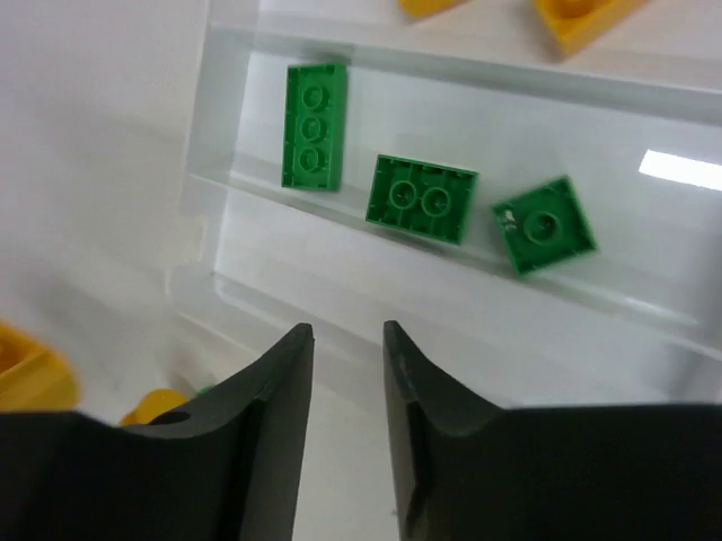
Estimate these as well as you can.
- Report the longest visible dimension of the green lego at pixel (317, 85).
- Approx. 6.2 cm
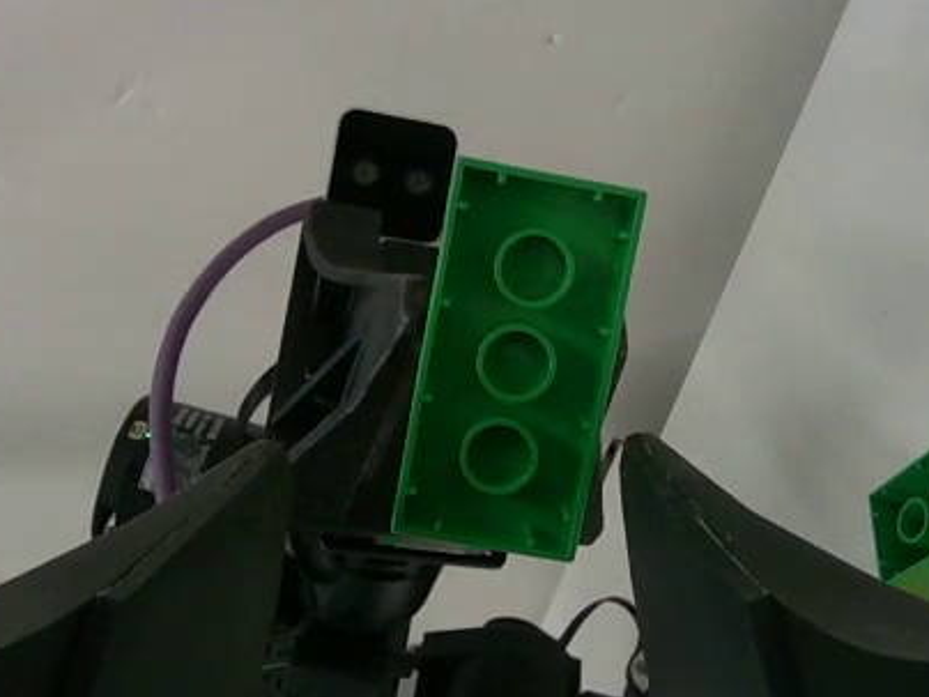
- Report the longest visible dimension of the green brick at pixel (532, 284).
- Approx. 5.8 cm
